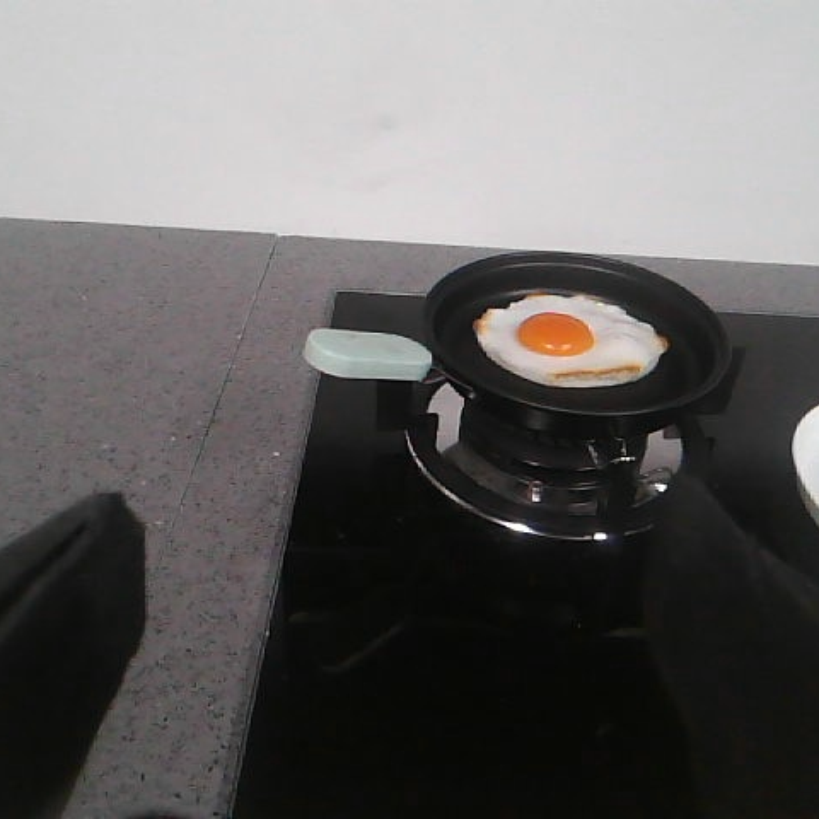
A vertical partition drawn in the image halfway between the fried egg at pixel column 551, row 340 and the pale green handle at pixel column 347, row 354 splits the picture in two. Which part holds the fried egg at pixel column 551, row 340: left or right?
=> right
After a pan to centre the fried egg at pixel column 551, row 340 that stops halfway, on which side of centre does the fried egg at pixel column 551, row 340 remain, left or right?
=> right
